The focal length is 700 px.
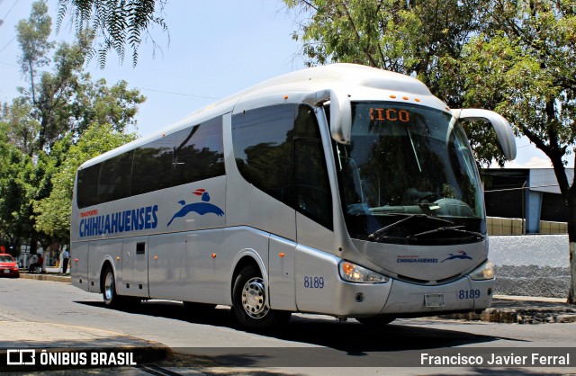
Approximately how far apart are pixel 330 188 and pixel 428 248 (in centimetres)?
147

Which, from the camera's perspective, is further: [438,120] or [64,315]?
[64,315]

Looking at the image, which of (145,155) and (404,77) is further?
(145,155)

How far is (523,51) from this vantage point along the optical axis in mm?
14977

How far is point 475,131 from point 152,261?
24.8ft

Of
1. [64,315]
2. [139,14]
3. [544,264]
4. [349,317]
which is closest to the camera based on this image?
[139,14]

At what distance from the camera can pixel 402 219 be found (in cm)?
873

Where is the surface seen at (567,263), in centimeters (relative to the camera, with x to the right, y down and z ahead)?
(740, 199, 1845)

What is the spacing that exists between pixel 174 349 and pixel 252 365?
1535 millimetres

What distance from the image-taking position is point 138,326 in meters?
11.6

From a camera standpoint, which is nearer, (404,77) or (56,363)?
(56,363)

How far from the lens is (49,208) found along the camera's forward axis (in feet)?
128

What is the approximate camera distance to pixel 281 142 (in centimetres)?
988

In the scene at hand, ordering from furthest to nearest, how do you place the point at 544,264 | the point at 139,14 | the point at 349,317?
the point at 544,264, the point at 349,317, the point at 139,14

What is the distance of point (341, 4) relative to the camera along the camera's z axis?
1792 centimetres

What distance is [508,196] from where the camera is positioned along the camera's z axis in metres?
23.9

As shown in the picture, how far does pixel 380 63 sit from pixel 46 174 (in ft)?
109

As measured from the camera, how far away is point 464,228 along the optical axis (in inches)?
362

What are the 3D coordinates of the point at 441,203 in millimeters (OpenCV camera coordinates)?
(1995, 205, 9062)

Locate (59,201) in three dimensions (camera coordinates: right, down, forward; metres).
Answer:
(-12.52, 0.72, 38.25)

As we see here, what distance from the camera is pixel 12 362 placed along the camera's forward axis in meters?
6.27

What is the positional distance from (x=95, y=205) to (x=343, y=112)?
10.6m

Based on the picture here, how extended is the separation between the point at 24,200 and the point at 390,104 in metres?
41.8
